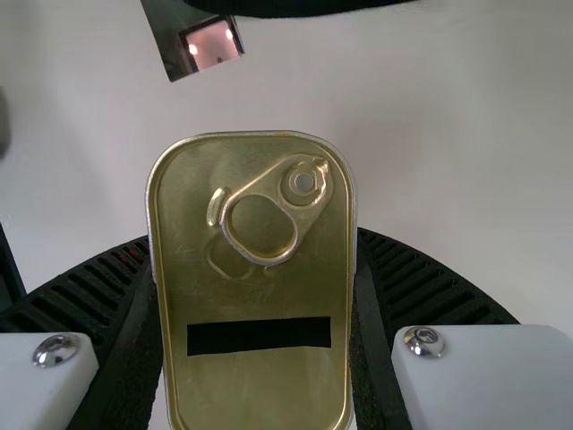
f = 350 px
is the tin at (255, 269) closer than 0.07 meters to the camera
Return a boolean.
false
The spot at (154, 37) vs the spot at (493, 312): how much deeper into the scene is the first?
about 0.177 meters
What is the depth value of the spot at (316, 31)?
about 0.245 meters
